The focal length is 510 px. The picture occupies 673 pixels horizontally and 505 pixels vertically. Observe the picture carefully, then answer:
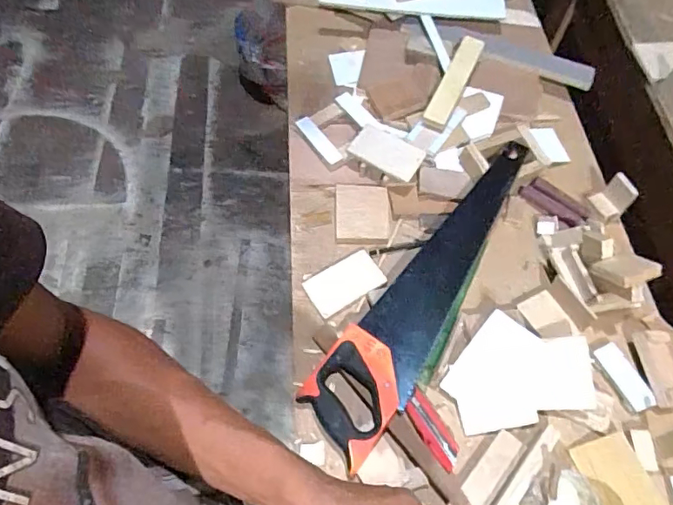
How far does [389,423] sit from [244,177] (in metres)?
1.263

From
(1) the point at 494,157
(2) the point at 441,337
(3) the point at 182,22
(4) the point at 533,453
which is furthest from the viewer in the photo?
(3) the point at 182,22

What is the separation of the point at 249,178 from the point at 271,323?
53.0 centimetres

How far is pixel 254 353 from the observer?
1437 millimetres

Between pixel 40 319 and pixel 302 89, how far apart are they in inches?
27.41

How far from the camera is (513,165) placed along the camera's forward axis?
2.565ft

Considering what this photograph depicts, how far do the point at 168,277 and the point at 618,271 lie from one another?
50.18 inches

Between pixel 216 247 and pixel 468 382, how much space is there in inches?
44.03

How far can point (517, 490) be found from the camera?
1.921ft

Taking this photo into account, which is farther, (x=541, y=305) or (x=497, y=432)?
(x=541, y=305)

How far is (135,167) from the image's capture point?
1733 mm

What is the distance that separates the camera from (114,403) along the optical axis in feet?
1.235

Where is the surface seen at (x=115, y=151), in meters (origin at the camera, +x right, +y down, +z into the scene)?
(-0.759, -0.345, 1.747)

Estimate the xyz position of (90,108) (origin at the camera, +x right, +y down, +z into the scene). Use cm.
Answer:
(-89.3, -52.4, 185.0)

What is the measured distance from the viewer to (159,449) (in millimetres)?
382

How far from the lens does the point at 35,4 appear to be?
2.077 meters

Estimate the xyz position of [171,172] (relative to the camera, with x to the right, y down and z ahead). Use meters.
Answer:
(-0.554, -0.267, 1.704)

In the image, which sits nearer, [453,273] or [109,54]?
[453,273]

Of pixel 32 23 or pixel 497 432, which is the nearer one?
pixel 497 432

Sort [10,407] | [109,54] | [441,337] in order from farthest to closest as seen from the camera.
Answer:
[109,54], [441,337], [10,407]

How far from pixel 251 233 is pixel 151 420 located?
4.190 feet

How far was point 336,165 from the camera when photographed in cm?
80.3

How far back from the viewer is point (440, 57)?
2.892 feet
